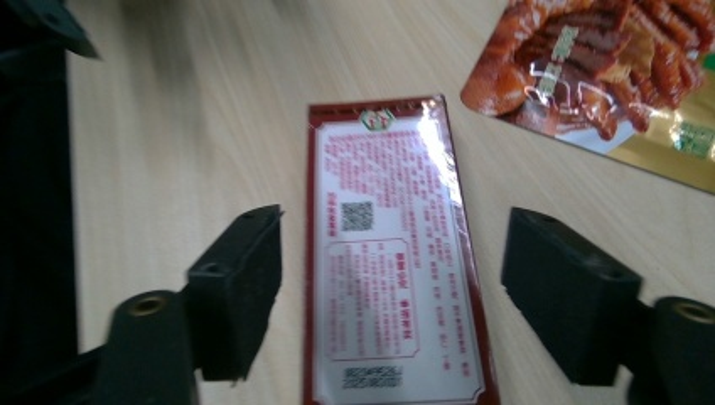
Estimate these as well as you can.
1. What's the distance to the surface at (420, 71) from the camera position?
I'd estimate 7.6 inches.
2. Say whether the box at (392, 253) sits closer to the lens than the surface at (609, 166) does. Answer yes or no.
Yes
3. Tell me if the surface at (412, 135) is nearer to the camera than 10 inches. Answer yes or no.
Yes
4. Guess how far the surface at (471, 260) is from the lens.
The surface at (471, 260) sits about 4.9 inches away.
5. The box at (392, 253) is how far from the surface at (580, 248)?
Best guess: 2.5 inches.
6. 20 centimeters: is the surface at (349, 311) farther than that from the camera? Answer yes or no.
No
